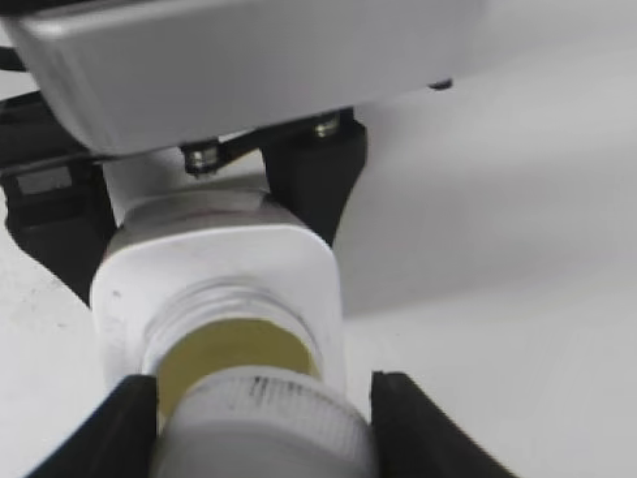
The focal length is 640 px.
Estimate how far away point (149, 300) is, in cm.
14.0
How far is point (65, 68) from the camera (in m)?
0.085
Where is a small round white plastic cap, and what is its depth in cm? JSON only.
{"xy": [265, 468], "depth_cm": 9.9}
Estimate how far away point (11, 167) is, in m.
0.166
